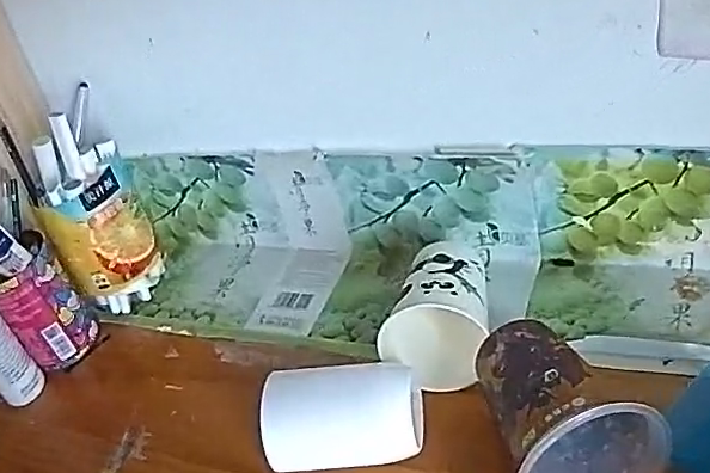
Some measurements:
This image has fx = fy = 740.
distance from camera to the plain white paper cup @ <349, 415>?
Roughly 418 millimeters from the viewpoint.
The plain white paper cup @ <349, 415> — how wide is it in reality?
60 millimeters, roughly.
